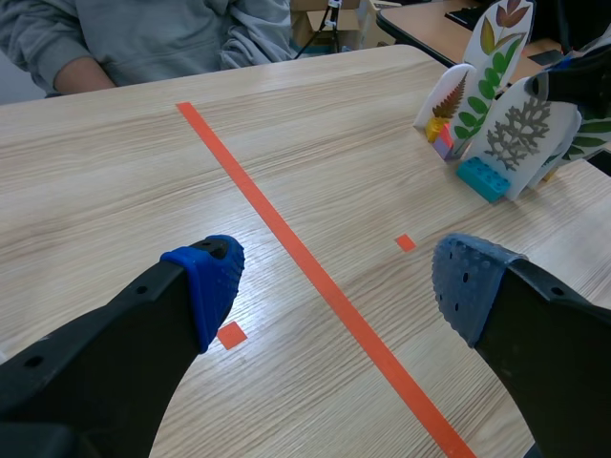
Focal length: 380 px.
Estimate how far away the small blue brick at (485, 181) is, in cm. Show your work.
True span ~ 6.6 cm
Endpoints: (463, 163), (502, 194)
Apparent span = sqrt((502 - 463)**2 + (194 - 163)**2) = 50 px
Distance = focal length * true span / apparent span = 380 * 6.6 / 50 = 50.2 cm
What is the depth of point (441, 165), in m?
0.53
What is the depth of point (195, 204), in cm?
40.1
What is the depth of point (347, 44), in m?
2.28
